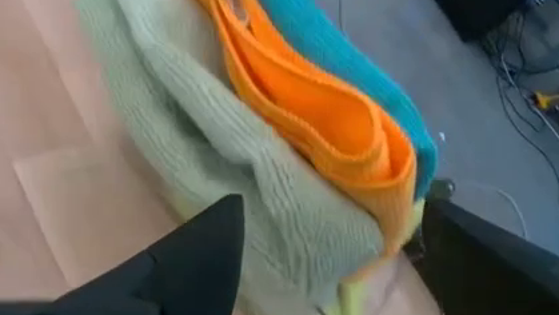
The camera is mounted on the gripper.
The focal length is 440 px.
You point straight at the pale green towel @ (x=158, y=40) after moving 2.5 inches left and 1.3 inches up.
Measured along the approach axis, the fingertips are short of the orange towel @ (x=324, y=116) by 1.8 inches.
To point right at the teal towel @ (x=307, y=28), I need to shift 0.2 inches left and 1.5 inches up.
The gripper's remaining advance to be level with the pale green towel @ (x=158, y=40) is 2.8 inches.
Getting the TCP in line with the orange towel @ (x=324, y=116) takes 0.0 inches left and 0.5 inches up.
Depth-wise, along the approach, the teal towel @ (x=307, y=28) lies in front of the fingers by 3.0 inches.
